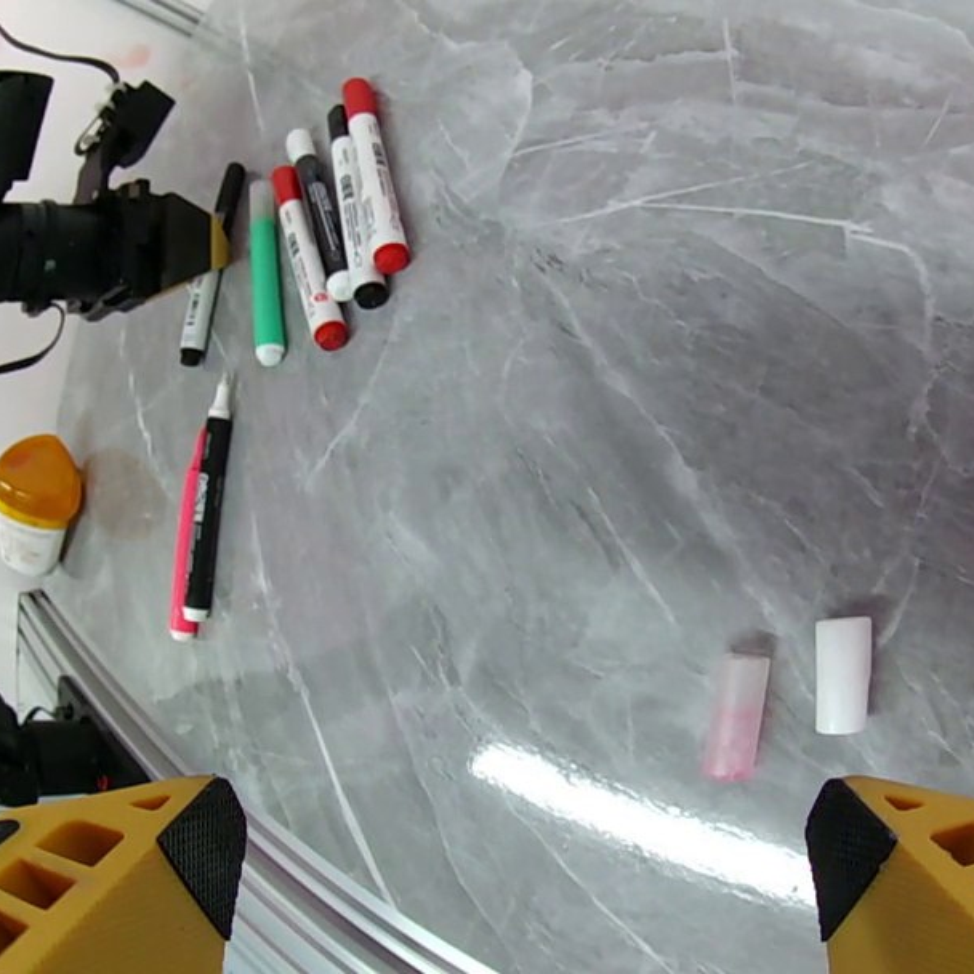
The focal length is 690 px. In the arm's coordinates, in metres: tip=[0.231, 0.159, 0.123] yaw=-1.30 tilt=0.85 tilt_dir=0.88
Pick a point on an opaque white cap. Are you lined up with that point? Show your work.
Opaque white cap: at (845, 641)
Spot straight below the gripper: (737, 721)
Error right in the image ≈ 0.032 m
Error up in the image ≈ 0.021 m
Image right, in the arm's axes = (cos(yaw), sin(yaw)) = (cos(-1.30), sin(-1.30)) = (0.267, -0.964)
Image up, in the arm's axes = (-sin(yaw), cos(yaw)) = (0.964, 0.267)
Move = error right × image right + error up × image up = 0.032 × (0.267, -0.964) + 0.021 × (0.964, 0.267) = (0.029, -0.025) m
Goal = tip + move = (0.231, 0.159) + (0.029, -0.025) = (0.260, 0.134) m
Length of the move = √(0.029² + (-0.025)²) = 0.038 m
Lined up (within 0.02 m)? 0.038 ≥ 0.02, so no
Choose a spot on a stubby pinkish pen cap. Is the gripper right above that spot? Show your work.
Stubby pinkish pen cap: at (742, 675)
Spot straight below the gripper: (737, 721)
Error right in the image ≈ 0.002 m
Error up in the image ≈ 0.013 m
Image right, in the arm's axes = (cos(yaw), sin(yaw)) = (cos(-1.30), sin(-1.30)) = (0.267, -0.964)
Image up, in the arm's axes = (-sin(yaw), cos(yaw)) = (0.964, 0.267)
Move = error right × image right + error up × image up = 0.002 × (0.267, -0.964) + 0.013 × (0.964, 0.267) = (0.013, 0.002) m
Goal = tip + move = (0.231, 0.159) + (0.013, 0.002) = (0.244, 0.161) m
Length of the move = √(0.013² + 0.002²) = 0.013 m
Lined up (within 0.02 m)? 0.013 < 0.02, so yes
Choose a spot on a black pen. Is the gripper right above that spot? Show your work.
Black pen: at (217, 434)
Spot straight below the gripper: (737, 721)
Error right in the image ≈ -0.270 m
Error up in the image ≈ 0.128 m
Image right, in the arm's axes = (cos(yaw), sin(yaw)) = (cos(-1.30), sin(-1.30)) = (0.267, -0.964)
Image up, in the arm's axes = (-sin(yaw), cos(yaw)) = (0.964, 0.267)
Move = error right × image right + error up × image up = -0.270 × (0.267, -0.964) + 0.128 × (0.964, 0.267) = (0.051, 0.294) m
Goal = tip + move = (0.231, 0.159) + (0.051, 0.294) = (0.282, 0.453) m
Length of the move = √(0.051² + 0.294²) = 0.298 m
Lined up (within 0.02 m)? 0.298 ≥ 0.02, so no
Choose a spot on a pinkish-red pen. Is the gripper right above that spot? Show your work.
Pinkish-red pen: at (181, 630)
Spot straight below the gripper: (737, 721)
Error right in the image ≈ -0.302 m
Error up in the image ≈ 0.019 m
Image right, in the arm's axes = (cos(yaw), sin(yaw)) = (cos(-1.30), sin(-1.30)) = (0.267, -0.964)
Image up, in the arm's axes = (-sin(yaw), cos(yaw)) = (0.964, 0.267)
Move = error right × image right + error up × image up = -0.302 × (0.267, -0.964) + 0.019 × (0.964, 0.267) = (-0.062, 0.296) m
Goal = tip + move = (0.231, 0.159) + (-0.062, 0.296) = (0.169, 0.455) m
Length of the move = √((-0.062)² + 0.296²) = 0.302 m
Lined up (within 0.02 m)? 0.302 ≥ 0.02, so no
